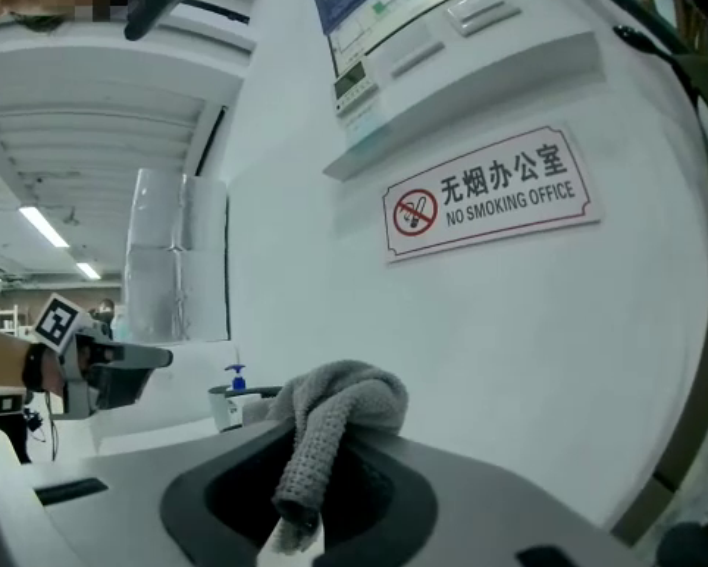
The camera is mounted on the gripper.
depth at the spot at pixel (310, 128): 46.9 centimetres.
the spot at pixel (179, 298) z distance from camera: 61.6 centimetres.
the spot at pixel (453, 276) distance to camera: 26.7 centimetres.
distance between the spot at pixel (156, 235) and the spot at pixel (453, 276): 86.8 centimetres.
the spot at pixel (113, 265) camera distance: 242.5 centimetres.
distance from camera to the spot at pixel (156, 235): 57.8 centimetres.
the spot at pixel (451, 218) or the spot at pixel (237, 319) farther away: The spot at pixel (237, 319).
est. distance the spot at pixel (310, 128) to the spot at pixel (113, 265): 436.2 centimetres.
